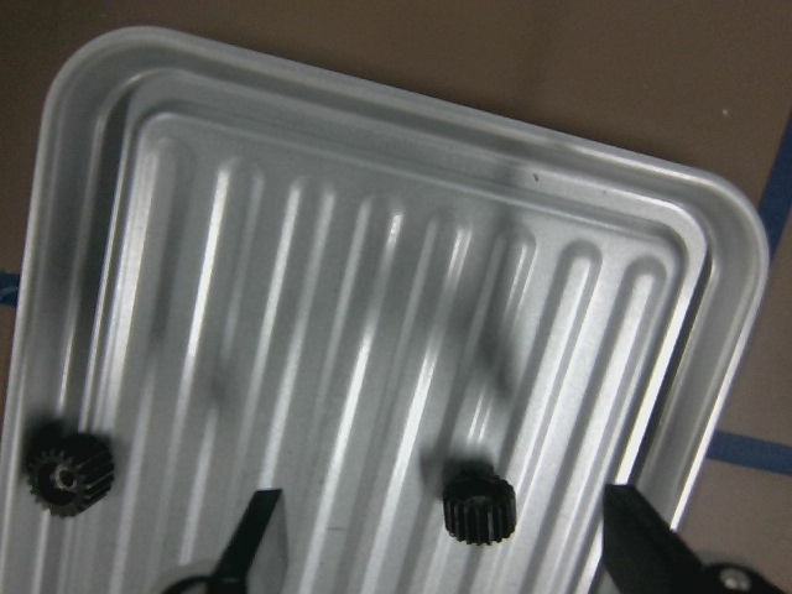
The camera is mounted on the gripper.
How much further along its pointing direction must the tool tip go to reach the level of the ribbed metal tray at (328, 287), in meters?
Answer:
About 0.016 meters
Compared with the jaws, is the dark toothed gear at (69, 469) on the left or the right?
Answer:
Left
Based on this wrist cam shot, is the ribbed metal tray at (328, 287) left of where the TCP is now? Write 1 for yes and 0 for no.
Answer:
1
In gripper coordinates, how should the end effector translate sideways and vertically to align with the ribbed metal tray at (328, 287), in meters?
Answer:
Left 0.032 meters and up 0.059 meters
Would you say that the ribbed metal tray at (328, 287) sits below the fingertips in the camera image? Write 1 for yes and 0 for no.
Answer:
0
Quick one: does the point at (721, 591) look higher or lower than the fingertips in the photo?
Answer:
Lower
